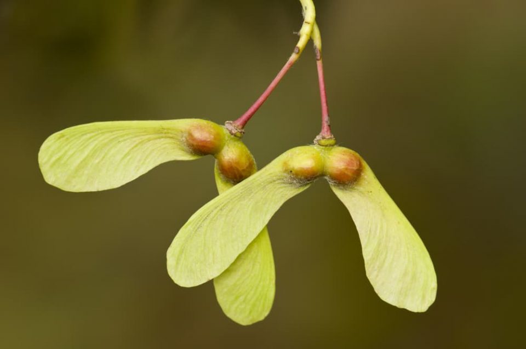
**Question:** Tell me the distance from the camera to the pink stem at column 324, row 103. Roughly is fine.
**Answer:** 14 cm

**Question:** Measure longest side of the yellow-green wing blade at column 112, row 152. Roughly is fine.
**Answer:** 3 cm

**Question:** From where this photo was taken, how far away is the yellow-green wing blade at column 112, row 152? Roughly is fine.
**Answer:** 15 cm

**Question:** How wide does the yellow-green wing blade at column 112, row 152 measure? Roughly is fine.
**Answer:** 1 cm

